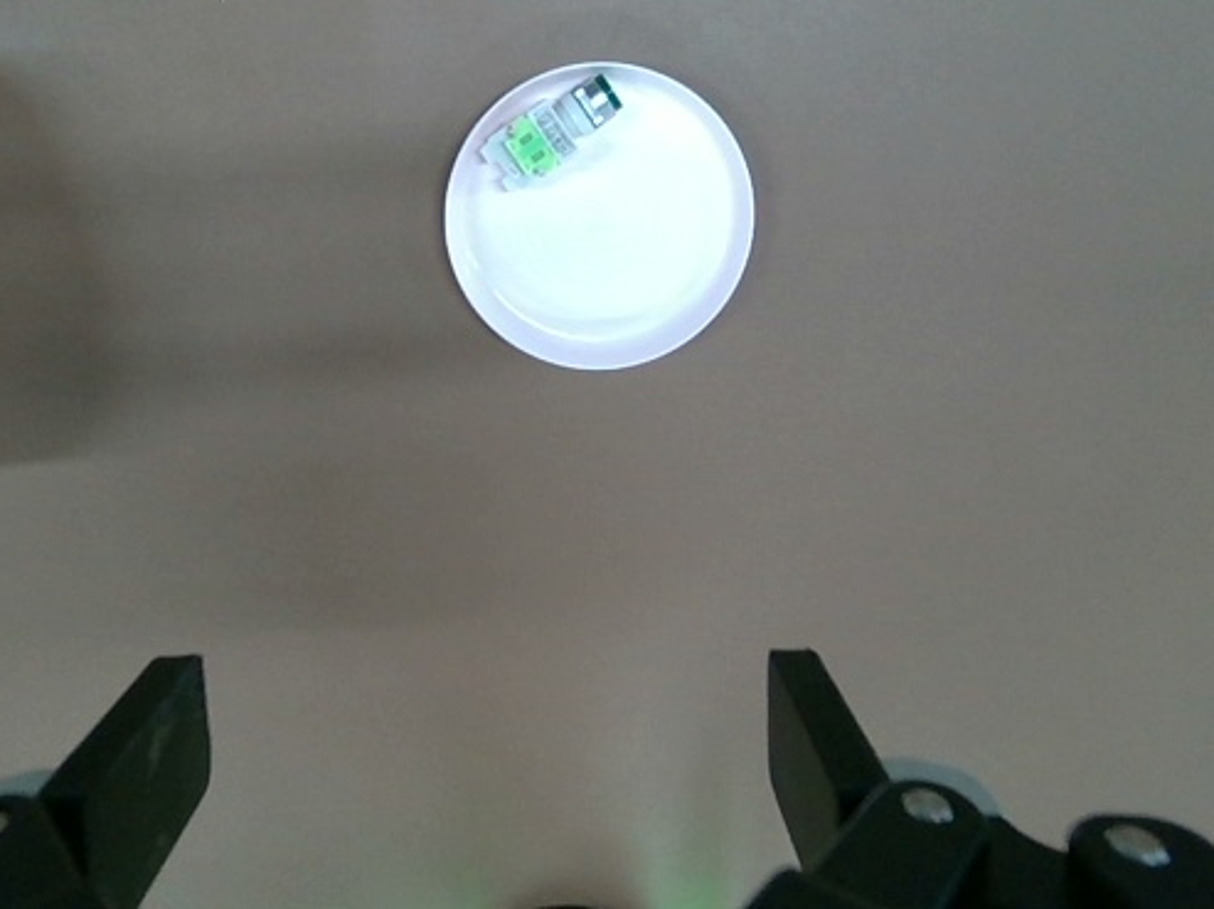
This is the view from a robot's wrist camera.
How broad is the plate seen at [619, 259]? Looks like 18.6 cm.
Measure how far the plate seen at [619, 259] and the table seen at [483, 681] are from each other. Just about 31.6 cm.
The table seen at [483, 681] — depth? It's about 67.0 cm away.
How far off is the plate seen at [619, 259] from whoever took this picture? Its depth is about 58.8 cm.
